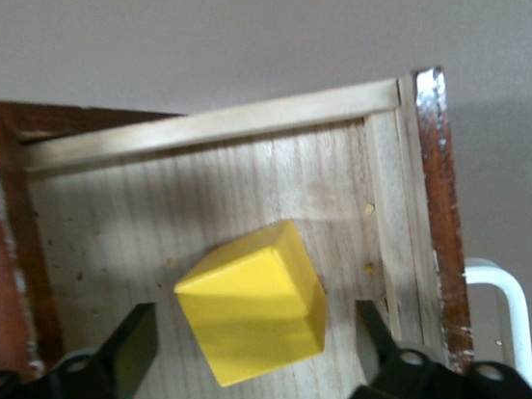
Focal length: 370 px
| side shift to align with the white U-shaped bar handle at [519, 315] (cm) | right by 10.9 |
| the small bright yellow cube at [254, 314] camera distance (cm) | 14.2 |
